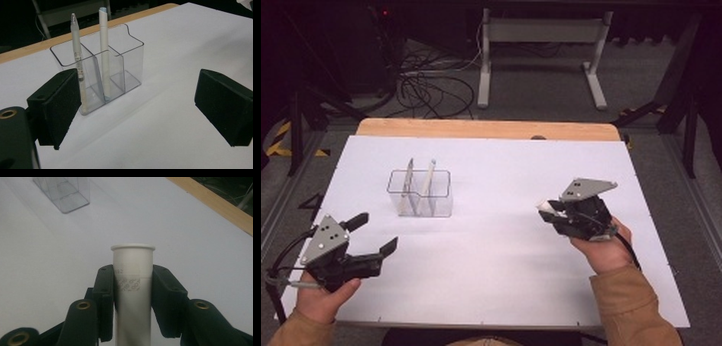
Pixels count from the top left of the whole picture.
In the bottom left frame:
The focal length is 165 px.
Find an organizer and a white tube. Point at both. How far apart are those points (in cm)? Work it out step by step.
Organizer: at (63, 191), depth ≈ 26.5 cm
White tube: at (132, 290), depth ≈ 8.1 cm
Gap across the image ≈ 16.3 cm
Depth gap = 26.5 - 8.1 = 18.4 cm
Straight-line distance = √(gap across the image² + depth gap²) = √(16.3² + 18.4²) = 24.6 cm
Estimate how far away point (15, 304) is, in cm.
20.1
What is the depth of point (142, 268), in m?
0.083
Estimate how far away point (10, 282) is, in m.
0.215
